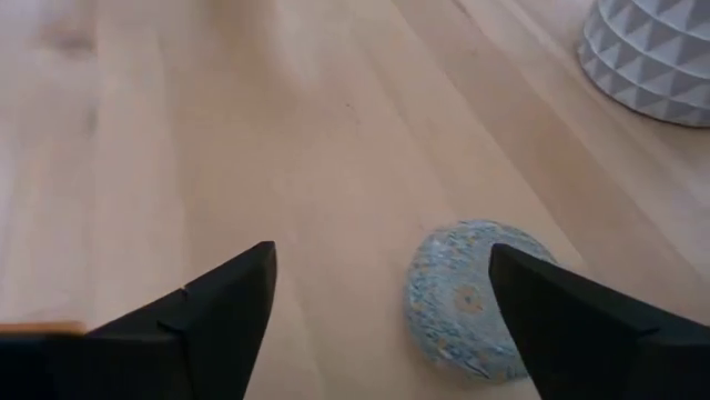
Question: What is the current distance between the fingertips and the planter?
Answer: 21.2 cm

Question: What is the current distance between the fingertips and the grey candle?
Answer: 4.9 cm

